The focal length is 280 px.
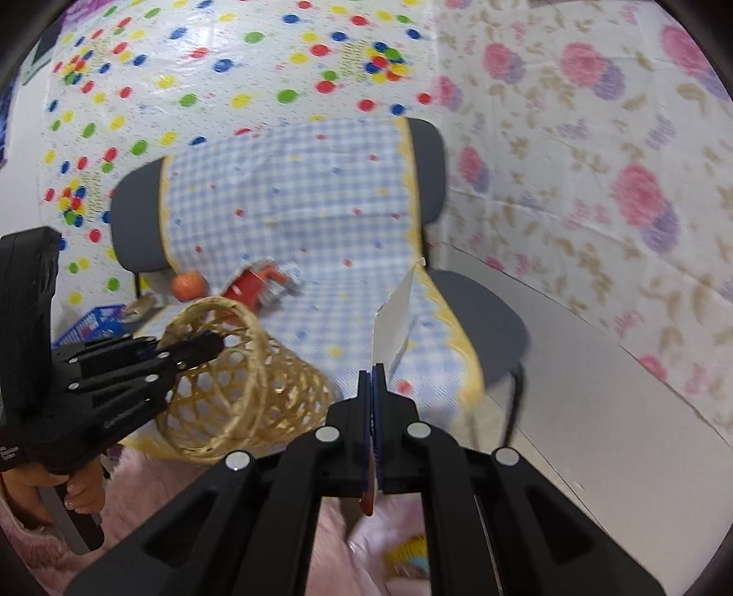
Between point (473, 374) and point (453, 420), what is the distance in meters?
0.06

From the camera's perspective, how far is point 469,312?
398 mm

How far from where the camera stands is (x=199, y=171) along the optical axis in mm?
490

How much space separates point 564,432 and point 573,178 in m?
0.58

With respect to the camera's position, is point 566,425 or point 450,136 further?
point 450,136

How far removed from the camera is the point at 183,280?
1.736 feet

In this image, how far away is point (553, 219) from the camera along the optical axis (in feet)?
1.58

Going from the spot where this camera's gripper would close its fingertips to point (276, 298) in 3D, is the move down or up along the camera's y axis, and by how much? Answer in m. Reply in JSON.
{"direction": "up", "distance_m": 0.056}

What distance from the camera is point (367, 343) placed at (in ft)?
1.17

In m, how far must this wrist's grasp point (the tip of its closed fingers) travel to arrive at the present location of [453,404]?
0.20

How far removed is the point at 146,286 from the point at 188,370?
732 millimetres

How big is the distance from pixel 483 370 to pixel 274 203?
1.629ft

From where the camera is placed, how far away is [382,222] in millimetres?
577

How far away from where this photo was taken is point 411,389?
29.1cm

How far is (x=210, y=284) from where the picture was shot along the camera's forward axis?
588 millimetres

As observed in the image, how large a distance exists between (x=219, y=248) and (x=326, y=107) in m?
0.47

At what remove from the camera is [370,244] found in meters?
0.60

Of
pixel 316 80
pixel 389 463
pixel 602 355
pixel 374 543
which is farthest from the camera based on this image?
pixel 316 80

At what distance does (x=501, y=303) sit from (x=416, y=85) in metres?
0.71

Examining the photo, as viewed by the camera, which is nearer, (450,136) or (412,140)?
(412,140)

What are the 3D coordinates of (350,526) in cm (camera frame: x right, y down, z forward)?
(-2.2, 30.3, 31.1)

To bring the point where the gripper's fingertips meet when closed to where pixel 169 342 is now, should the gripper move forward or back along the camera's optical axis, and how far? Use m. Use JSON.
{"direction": "forward", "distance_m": 0.022}

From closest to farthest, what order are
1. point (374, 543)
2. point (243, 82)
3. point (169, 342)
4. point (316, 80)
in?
1. point (169, 342)
2. point (374, 543)
3. point (243, 82)
4. point (316, 80)

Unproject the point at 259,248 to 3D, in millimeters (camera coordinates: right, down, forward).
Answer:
(-229, -131, 567)

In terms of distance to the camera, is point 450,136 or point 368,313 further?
point 450,136

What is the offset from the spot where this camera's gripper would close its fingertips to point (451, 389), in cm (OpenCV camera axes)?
(9.2, 5.0, 16.0)

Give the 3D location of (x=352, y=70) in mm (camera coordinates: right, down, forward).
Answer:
(-36, -663, 576)
